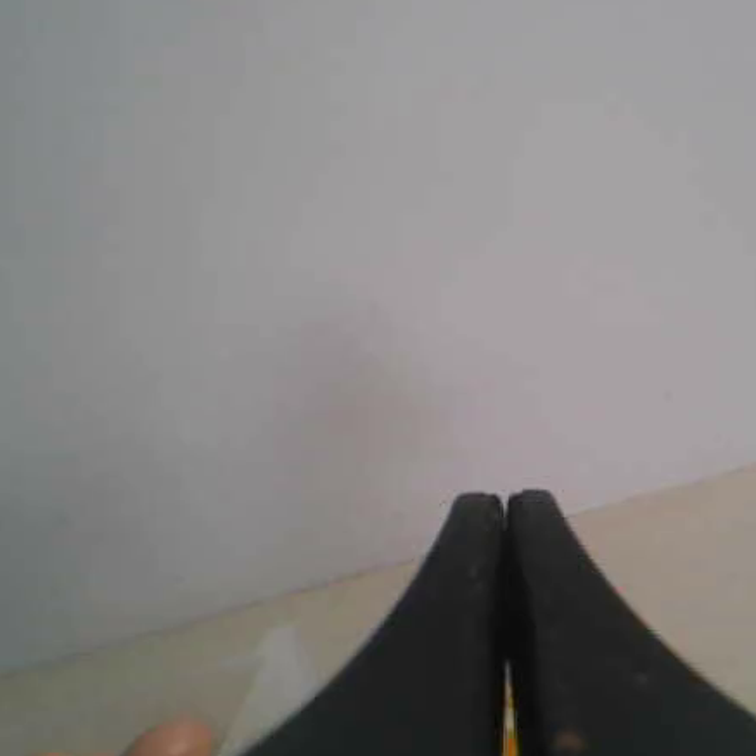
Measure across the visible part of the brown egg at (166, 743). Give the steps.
True size ≈ 4.5 cm
Opposite edges: (134, 743), (211, 743)
Size in pixels = 211 - 134 = 77 px
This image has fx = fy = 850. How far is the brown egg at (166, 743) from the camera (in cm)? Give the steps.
Depth = focal length · true size / size in pixels = 850 · 4.5 / 77 = 49.7 cm
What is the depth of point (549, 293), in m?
0.68
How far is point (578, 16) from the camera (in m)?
0.62
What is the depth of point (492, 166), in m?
0.65
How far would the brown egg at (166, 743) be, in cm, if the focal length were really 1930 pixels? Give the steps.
Depth = focal length · true size / size in pixels = 1930 · 4.5 / 77 = 112.8 cm
